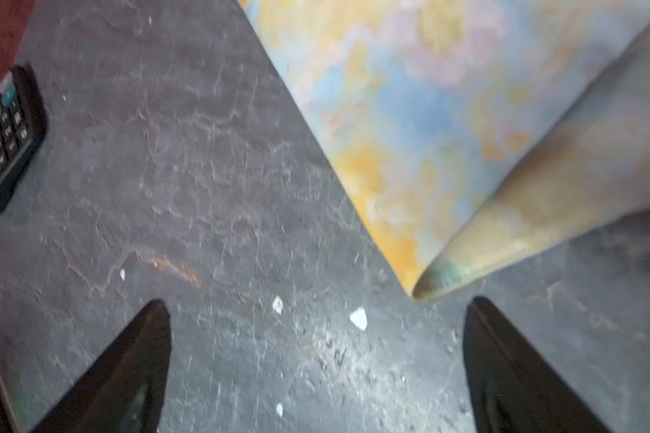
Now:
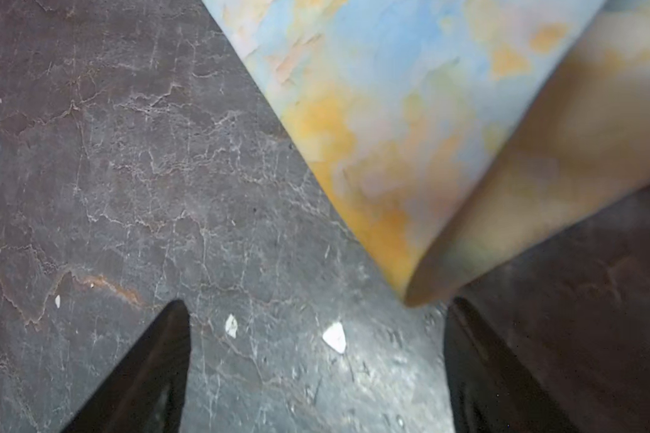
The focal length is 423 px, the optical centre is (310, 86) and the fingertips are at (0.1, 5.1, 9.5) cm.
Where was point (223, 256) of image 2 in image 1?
[273, 252]
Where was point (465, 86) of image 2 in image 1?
[463, 160]
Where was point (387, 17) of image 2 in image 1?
[414, 101]
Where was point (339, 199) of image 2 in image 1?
[370, 223]
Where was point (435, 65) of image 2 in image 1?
[445, 142]
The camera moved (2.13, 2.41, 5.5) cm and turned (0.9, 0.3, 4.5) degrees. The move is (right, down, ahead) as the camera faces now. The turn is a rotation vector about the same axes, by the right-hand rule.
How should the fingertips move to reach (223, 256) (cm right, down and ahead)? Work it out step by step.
Same point in image 1: (273, 252)
Lens distortion: small
With the camera's turn undone = (273, 252) rotated by (-0.9, -0.3, -4.5) degrees = (284, 262)
Shift in x = 284 - 223 = 61 px
Pixels from centre = 284 - 310 = -26 px
Depth = (focal length × move right - pixels from centre × move ahead) / shift = (423 × 2.13 - (-26) × 5.5) / 61 = (900.99 - (-143)) / 61 = 1043.99 / 61 = 17.1 cm
Right of the camera ≈ -3.5 cm
Down from the camera ≈ 6.4 cm
From the fingertips = (right, down, depth) - fingertips = (-3.5, 6.4, 17.1) - (0.1, 5.1, 9.5) = (-3.6, 1.3, 7.6) cm
Between the fingers? no
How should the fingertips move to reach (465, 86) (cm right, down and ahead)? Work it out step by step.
Same point in image 1: (463, 160)
Lens distortion: small, but non-square pixels can throw off triangulation
Estimated depth ≈ 10.0 cm
Right of the camera = (x - centre x) × depth / focal length = (465 - 310) × 10.0 / 423 = 3.7 cm
Down from the camera = (y - centre y) × depth / focal length = (86 - 86) × 10.0 / 423 = 0.0 cm
From the fingertips = (right, down, depth) - fingertips = (3.7, 0.0, 10.0) - (0.1, 5.1, 9.5) = (3.6, -5.1, 0.5) cm
Between the fingers? no
